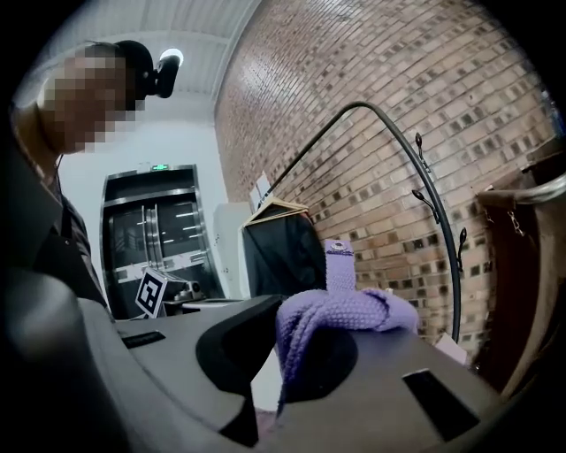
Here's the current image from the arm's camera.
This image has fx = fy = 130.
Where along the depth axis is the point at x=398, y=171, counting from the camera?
About 0.46 m
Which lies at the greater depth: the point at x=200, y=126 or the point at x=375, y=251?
The point at x=200, y=126
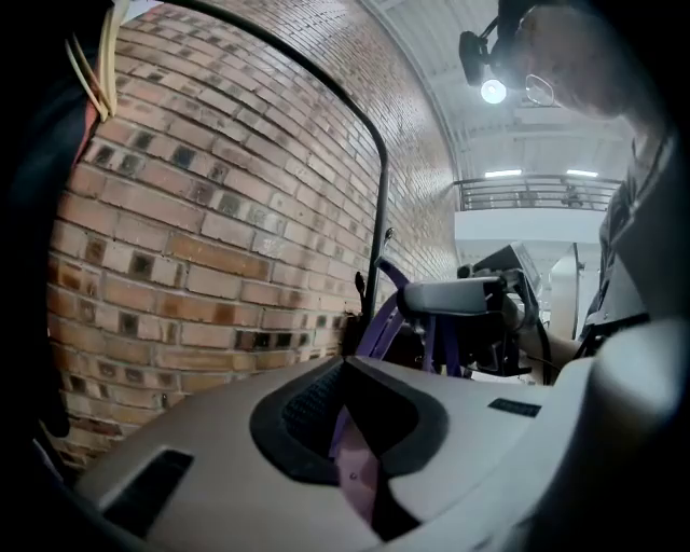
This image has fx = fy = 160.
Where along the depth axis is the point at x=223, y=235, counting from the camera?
About 0.31 m
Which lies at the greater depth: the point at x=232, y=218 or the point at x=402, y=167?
The point at x=402, y=167
